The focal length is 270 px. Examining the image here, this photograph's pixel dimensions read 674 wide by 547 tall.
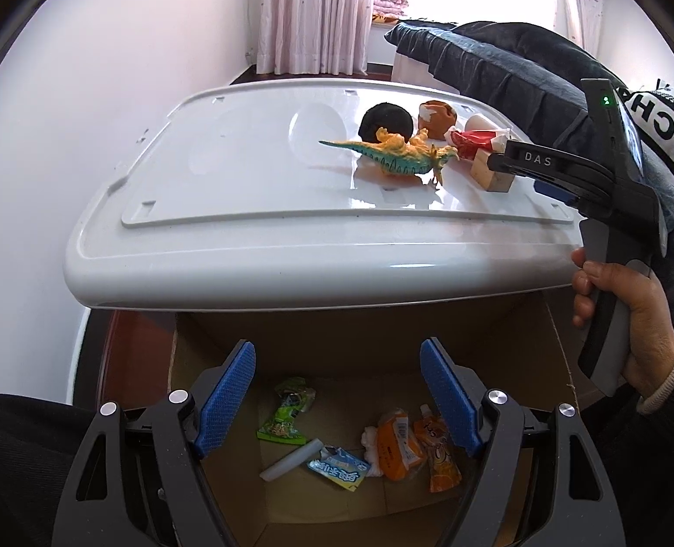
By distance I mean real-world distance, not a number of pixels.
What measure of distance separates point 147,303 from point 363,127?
0.238 m

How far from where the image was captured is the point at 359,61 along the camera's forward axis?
1.520 metres

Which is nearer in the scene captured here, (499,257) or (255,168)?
(499,257)

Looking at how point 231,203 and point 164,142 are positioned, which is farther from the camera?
point 164,142

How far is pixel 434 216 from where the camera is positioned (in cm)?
20.7

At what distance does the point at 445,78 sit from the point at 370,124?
68.5 cm

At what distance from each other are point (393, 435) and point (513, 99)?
0.676 metres

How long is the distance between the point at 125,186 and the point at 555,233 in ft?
1.541

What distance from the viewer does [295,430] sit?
0.385 metres

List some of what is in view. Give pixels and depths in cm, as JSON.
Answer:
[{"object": "white tube", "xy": [292, 461], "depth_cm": 34.4}, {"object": "cardboard box", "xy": [551, 342], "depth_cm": 20.4}, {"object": "white plastic lid", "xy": [259, 203], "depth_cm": 20.2}]

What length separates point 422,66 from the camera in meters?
0.847

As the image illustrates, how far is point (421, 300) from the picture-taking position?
0.175 m

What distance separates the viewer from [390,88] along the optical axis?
411 millimetres

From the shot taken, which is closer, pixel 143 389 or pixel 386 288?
pixel 386 288

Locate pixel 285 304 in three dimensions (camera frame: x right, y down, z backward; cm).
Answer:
(-3.2, 1.9, -16.5)

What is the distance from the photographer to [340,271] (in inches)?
6.44

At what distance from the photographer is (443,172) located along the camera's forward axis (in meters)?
0.247

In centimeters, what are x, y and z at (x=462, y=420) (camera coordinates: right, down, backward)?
(3.9, 4.5, -6.7)
